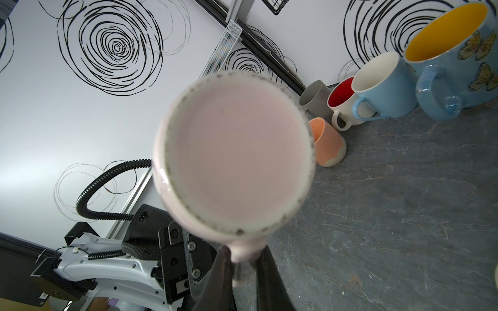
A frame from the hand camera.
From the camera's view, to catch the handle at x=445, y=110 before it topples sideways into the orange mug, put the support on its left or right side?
left
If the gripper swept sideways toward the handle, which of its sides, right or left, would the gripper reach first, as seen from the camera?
left
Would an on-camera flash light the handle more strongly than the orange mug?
yes
